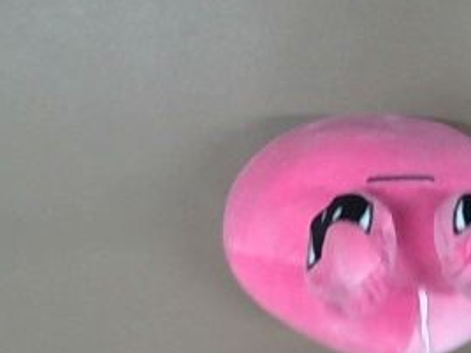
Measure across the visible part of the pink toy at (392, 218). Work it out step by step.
True size ≈ 14.5 cm
Edges: (328, 346), (440, 123)
Size in pixels = √((440 − 328)² + (346 − 123)²) = 250 px
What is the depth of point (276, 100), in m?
0.47
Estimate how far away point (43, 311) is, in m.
0.51
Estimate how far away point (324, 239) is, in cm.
31.9
